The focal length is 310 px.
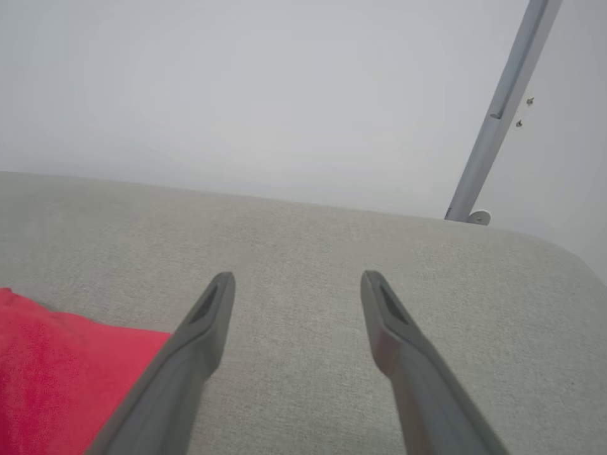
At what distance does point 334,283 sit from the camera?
0.321 meters

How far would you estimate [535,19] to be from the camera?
1.457 feet

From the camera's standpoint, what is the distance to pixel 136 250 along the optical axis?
0.340 m

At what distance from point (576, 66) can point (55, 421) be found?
0.751 metres

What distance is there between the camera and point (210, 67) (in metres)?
0.497

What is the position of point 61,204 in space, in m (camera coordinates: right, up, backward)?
(-0.335, 0.032, -0.411)

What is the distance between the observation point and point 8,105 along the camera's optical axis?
55.2 cm

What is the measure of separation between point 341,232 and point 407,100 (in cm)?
27.5

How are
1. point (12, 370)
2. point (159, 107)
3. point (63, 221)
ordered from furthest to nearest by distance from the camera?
point (159, 107), point (63, 221), point (12, 370)

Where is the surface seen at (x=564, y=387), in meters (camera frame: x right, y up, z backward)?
(0.215, -0.132, -0.256)

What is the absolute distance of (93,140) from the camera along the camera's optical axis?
58.7 cm

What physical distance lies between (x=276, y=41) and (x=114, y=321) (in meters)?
0.436

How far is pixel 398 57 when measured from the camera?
475 millimetres

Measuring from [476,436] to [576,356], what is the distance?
32.0 centimetres

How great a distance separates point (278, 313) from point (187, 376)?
222 mm

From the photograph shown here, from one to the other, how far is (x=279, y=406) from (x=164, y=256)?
198 mm

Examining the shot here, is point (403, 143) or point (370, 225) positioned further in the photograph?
point (403, 143)

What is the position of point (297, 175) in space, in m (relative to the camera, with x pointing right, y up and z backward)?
(-0.012, 0.101, -0.608)

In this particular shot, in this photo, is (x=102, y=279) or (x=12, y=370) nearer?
(x=12, y=370)

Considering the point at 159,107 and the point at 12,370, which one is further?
the point at 159,107

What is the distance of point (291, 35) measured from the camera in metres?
0.461

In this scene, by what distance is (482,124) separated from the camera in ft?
1.817

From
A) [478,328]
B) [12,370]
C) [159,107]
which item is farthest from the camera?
[159,107]
